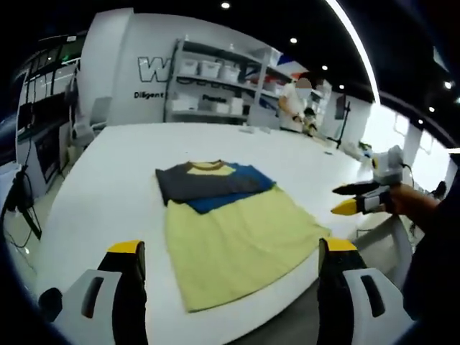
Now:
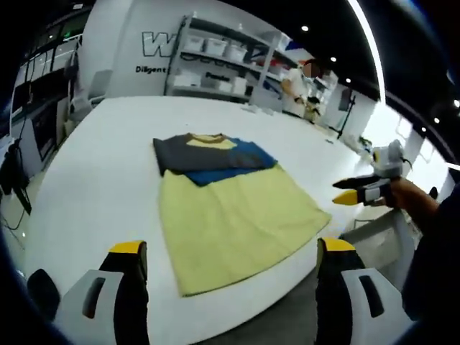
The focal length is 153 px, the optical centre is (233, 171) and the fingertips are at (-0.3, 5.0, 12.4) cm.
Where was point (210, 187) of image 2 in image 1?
[212, 214]
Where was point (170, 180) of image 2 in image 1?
[174, 210]
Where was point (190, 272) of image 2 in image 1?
[194, 290]
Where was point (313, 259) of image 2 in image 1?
[313, 273]
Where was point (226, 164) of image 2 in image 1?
[226, 190]
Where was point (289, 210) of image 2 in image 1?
[287, 229]
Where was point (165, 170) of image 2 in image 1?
[168, 200]
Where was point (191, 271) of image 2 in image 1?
[196, 290]
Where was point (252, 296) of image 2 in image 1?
[253, 310]
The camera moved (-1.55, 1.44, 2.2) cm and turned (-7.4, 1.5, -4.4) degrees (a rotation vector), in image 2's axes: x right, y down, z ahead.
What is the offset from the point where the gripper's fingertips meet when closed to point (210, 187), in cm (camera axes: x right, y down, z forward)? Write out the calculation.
Same point in image 1: (212, 214)
Lens distortion: small
With the camera's turn undone = (212, 214) rotated by (7.4, -1.5, 4.4) degrees = (206, 192)
Parallax in y = 192 - 187 = 5 px, too small to triangulate
Estimated depth ≈ 30.7 cm
Right of the camera = (x - centre x) · depth / focal length = (210 - 233) · 30.7 / 153 = -4.6 cm
Down from the camera = (y - centre y) · depth / focal length = (187 - 171) · 30.7 / 153 = 3.2 cm
Offset = (right, down, depth) - fingertips = (-4.6, 3.2, 30.7) - (-0.3, 5.0, 12.4) = (-4.3, -1.8, 18.3) cm
Would the fingertips close on that exact spot? no
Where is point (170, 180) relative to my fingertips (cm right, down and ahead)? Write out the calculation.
Same point in image 1: (174, 210)
Lens distortion: small
With the camera's turn undone = (174, 210) rotated by (7.4, -1.5, 4.4) degrees = (169, 185)
Parallax in y = 185 - 180 = 5 px, too small to triangulate
Estimated depth ≈ 28.3 cm
Right of the camera ≈ -12.3 cm
Down from the camera ≈ 1.8 cm
Offset = (right, down, depth) - fingertips = (-12.3, 1.8, 28.3) - (-0.3, 5.0, 12.4) = (-12.0, -3.2, 15.9) cm
Would the fingertips close on that exact spot? no
